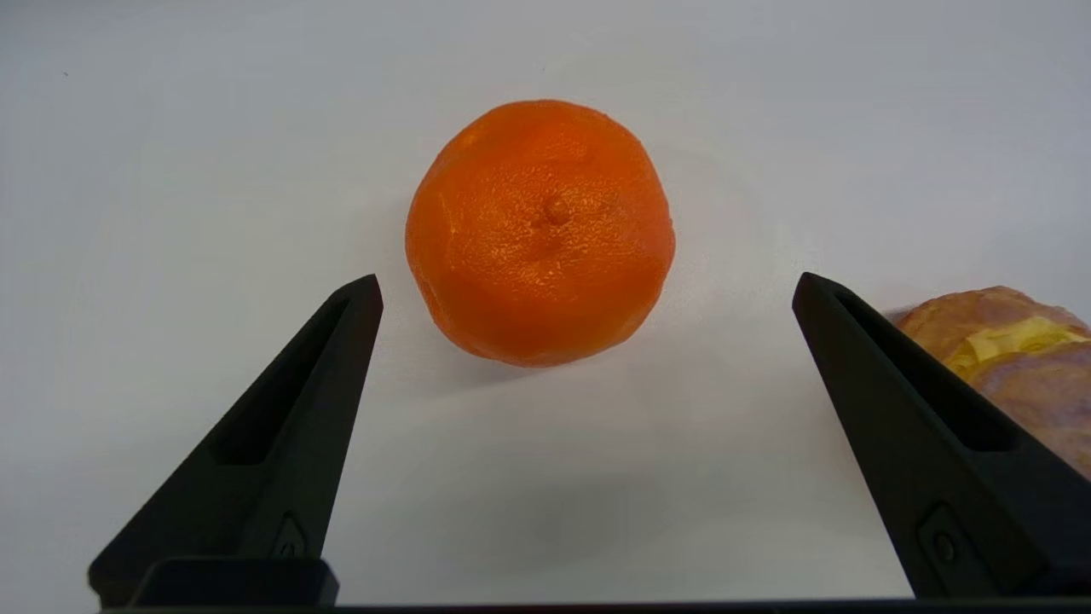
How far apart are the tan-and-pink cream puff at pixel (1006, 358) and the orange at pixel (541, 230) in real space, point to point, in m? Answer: 0.138
